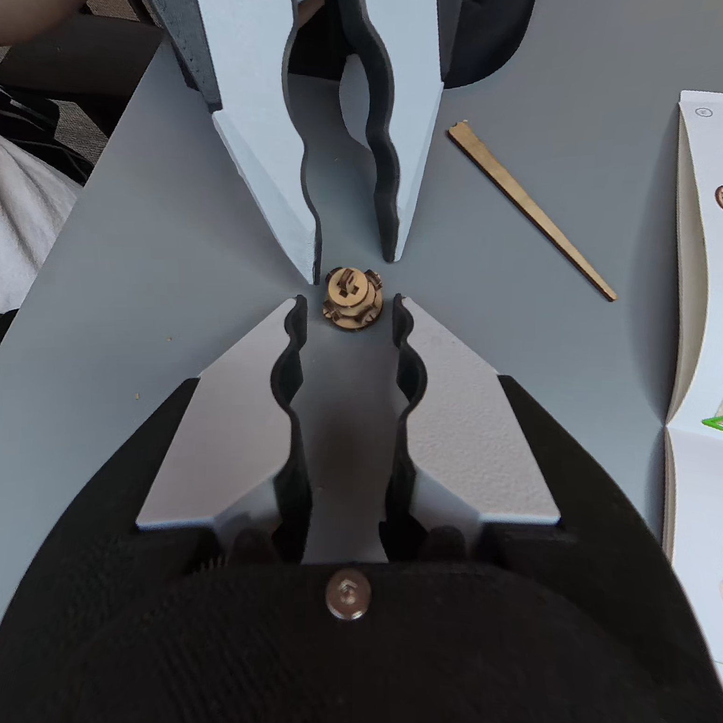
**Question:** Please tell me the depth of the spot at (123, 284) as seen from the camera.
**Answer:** about 169 millimetres

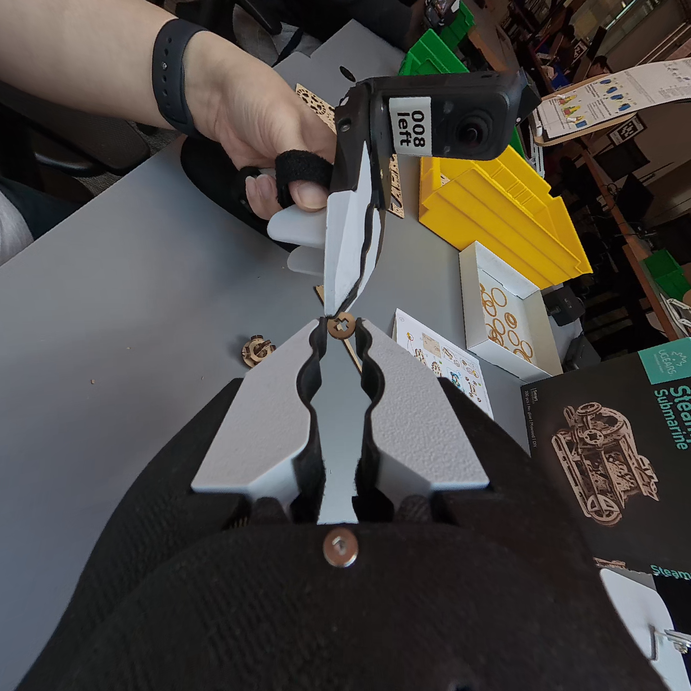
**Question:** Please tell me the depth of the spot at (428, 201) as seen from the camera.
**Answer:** about 409 millimetres

